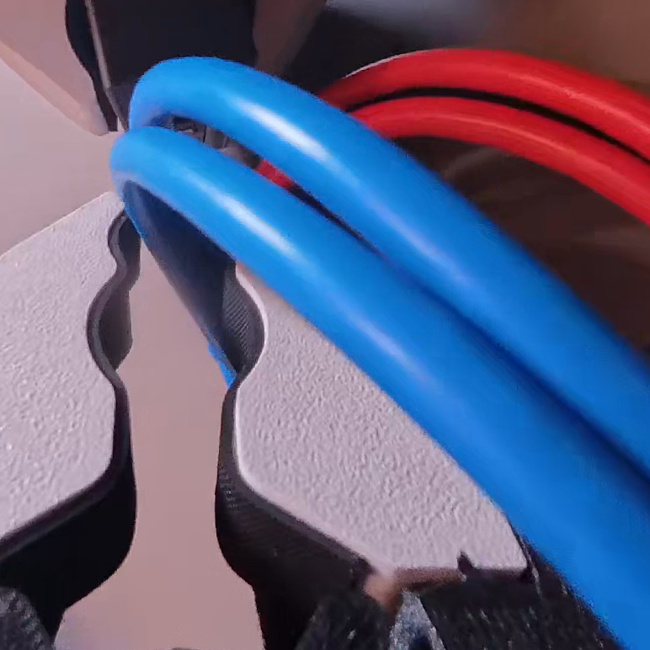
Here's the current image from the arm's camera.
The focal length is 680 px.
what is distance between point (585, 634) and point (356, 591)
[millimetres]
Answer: 19 millimetres
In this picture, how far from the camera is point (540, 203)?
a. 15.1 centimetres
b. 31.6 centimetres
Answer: a. 15.1 centimetres
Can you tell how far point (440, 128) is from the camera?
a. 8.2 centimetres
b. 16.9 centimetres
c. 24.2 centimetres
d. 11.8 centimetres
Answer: d. 11.8 centimetres
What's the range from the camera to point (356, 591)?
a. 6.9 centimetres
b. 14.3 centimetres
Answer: a. 6.9 centimetres
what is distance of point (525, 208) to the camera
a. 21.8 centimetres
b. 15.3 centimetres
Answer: b. 15.3 centimetres
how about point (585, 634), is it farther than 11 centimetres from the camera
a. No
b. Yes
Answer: a. No
